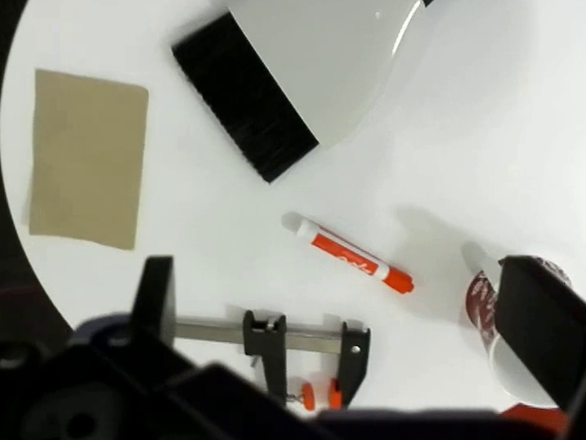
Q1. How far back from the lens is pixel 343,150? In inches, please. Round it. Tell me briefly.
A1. The camera's distance to pixel 343,150 comes out to 21 in.

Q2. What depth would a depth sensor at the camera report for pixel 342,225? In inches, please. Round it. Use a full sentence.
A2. From the look of it, pixel 342,225 is 22 in from the camera.

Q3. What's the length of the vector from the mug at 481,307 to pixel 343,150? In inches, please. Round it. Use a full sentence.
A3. The distance of the mug at 481,307 from pixel 343,150 is about 7 in.

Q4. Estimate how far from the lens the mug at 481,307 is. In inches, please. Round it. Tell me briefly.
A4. The mug at 481,307 is at a depth of 22 in.

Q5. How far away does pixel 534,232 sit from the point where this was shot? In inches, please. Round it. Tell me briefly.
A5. The distance from the camera to pixel 534,232 is 22 in.

